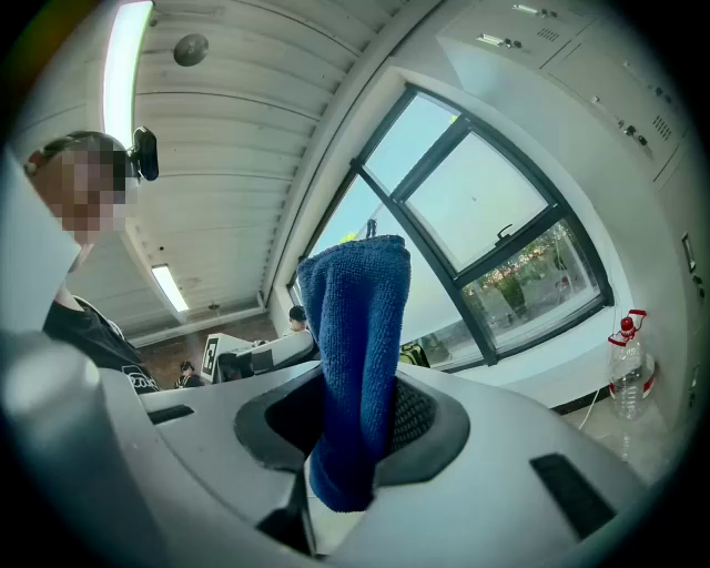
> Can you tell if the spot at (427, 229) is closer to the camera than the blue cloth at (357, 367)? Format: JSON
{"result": false}
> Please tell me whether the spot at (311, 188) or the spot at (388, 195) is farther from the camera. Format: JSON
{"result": "spot at (311, 188)"}
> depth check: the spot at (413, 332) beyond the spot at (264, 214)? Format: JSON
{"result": false}
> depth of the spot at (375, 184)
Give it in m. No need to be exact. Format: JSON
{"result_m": 1.4}
